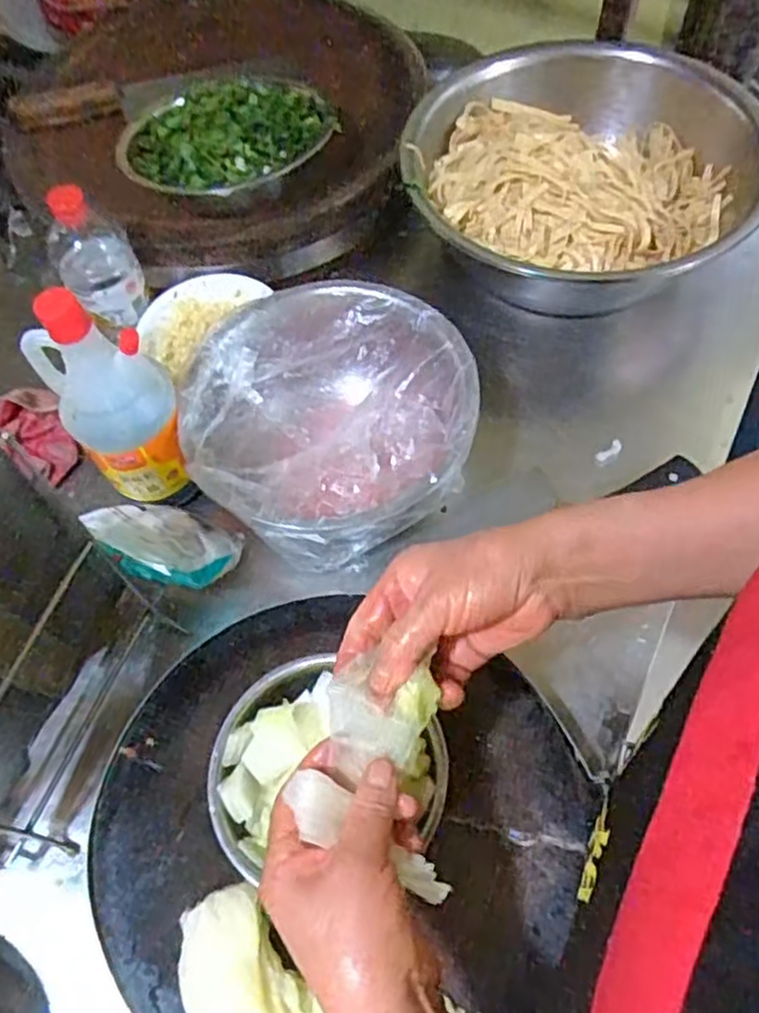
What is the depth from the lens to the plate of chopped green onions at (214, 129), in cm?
71.9
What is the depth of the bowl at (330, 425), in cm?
61.7
